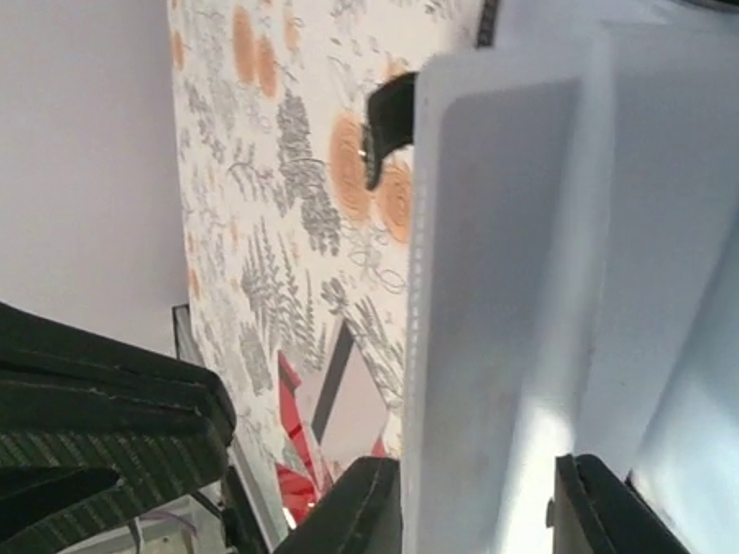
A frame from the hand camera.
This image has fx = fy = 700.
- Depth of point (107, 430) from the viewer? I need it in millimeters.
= 109
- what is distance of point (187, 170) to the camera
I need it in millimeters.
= 587
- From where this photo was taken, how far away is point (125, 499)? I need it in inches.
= 4.7
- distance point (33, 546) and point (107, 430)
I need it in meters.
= 0.031
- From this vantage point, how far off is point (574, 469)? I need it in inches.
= 3.3
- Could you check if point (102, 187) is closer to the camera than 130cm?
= Yes.
